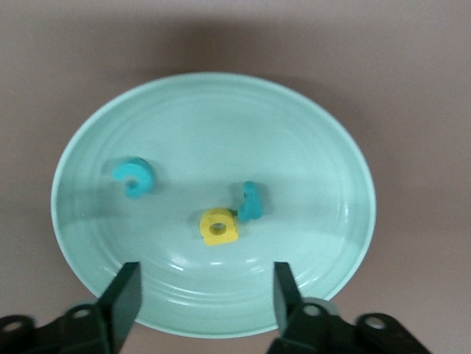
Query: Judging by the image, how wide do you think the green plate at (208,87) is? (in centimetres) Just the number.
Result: 19.3
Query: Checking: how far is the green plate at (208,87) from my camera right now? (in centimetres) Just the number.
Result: 18.2
